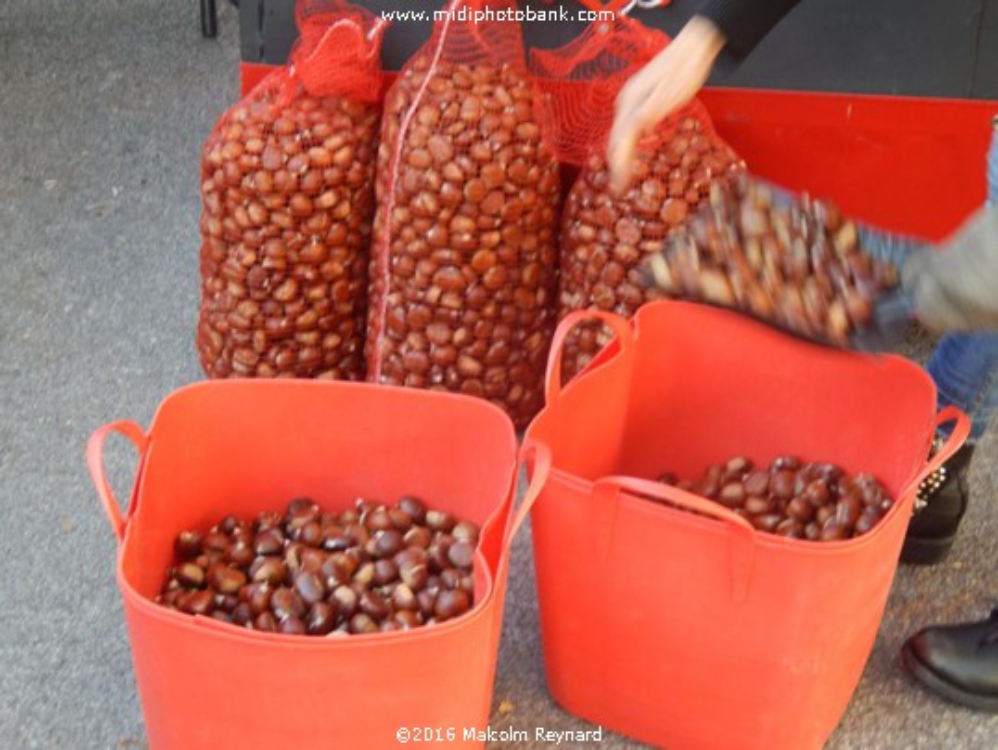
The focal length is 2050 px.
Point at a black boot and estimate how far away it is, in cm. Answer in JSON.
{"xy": [937, 511], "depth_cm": 275.8}
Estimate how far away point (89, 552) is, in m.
2.76
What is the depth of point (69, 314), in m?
3.29
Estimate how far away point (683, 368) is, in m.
2.71
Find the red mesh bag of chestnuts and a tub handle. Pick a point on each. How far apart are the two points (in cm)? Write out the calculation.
Red mesh bag of chestnuts: at (650, 190), depth ≈ 281.8 cm
Tub handle: at (687, 504), depth ≈ 227.4 cm
Difference across the image ≈ 39.7 cm
Depth difference = 281.8 - 227.4 = 54.4 cm
Distance = sqrt(difference across the image^2 + depth difference^2) = sqrt(39.7^2 + 54.4^2) = 67.3 cm
